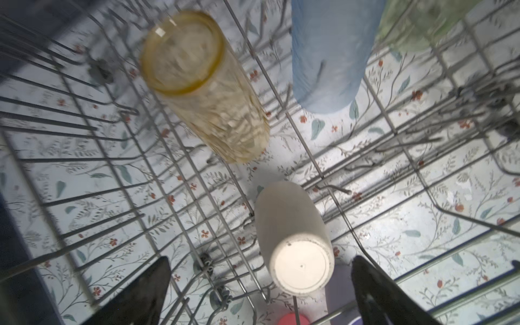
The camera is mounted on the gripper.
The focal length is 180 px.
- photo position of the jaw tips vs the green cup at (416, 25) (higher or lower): lower
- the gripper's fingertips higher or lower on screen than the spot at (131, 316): higher
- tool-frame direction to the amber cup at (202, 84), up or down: up
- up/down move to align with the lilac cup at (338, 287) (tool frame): 145 millimeters down
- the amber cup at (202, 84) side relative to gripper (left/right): left
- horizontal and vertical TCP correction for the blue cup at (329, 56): 58 millimeters right / 93 millimeters up
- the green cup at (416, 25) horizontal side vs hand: right
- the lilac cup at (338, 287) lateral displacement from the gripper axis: 99 millimeters right
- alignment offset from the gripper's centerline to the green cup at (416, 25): 167 millimeters right / 123 millimeters up
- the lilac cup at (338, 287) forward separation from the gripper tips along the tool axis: 74 millimeters
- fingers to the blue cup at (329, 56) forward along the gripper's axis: 111 millimeters
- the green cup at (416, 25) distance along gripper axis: 172 millimeters
